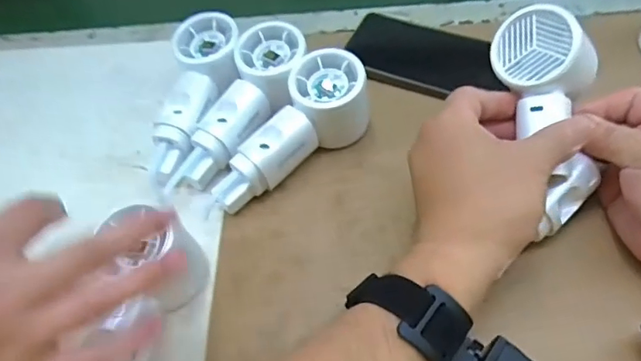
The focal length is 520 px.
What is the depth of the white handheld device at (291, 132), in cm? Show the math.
Opposite edges: (346, 50), (231, 213)
Physical size: about 15.5 cm
Apparent size = sqrt((346 - 231)^2 + (213 - 50)^2) = 199 px
Depth = focal length * physical size / apparent size = 520 * 15.5 / 199 = 40.5 cm
